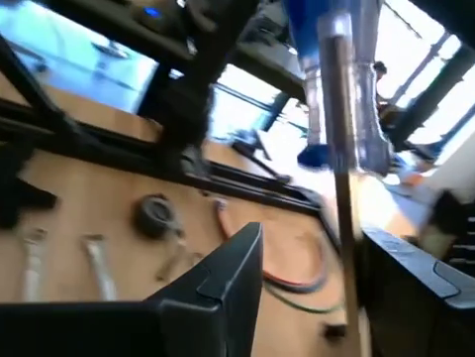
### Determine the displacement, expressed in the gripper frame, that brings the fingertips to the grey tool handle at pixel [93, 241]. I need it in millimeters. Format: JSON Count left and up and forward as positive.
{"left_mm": 234, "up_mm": -149, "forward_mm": 236}

